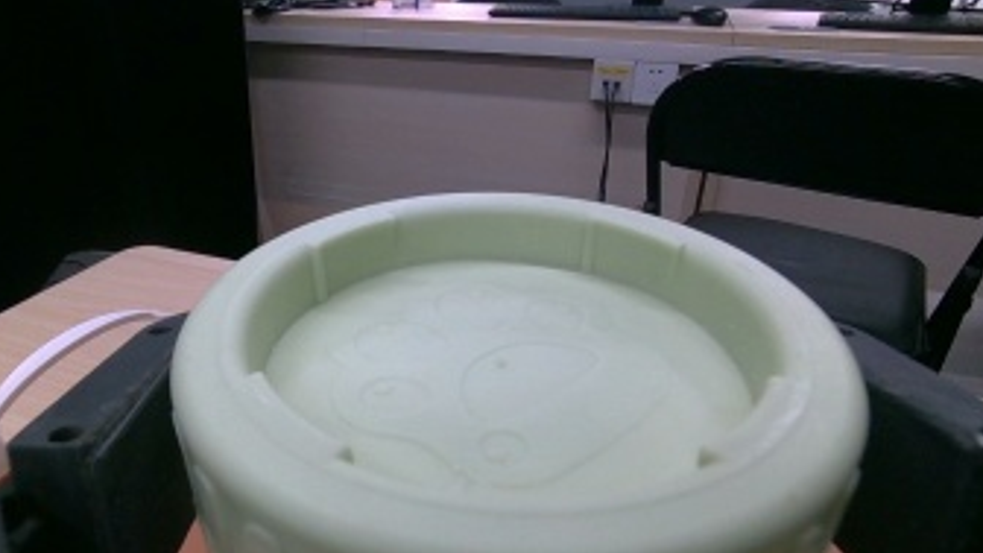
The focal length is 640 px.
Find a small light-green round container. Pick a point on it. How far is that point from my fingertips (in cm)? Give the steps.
Where the fingertips would meet: pixel (481, 348), depth: about 11.2 cm
Small light-green round container: pixel (522, 405), depth: about 7.9 cm
Forward = object depth - fingertip depth = 7.9 - 11.2 = -3.3 cm
Right of the fingertips: about 0.2 cm
Down from the fingertips: about 0.5 cm
Distance = sqrt(forward^2 + right^2 + down^2) = sqrt((-3.3)^2 + 0.2^2 + 0.5^2) = 3.3 cm
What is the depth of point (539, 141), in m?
1.438
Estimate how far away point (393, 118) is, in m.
1.558
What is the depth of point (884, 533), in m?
0.073
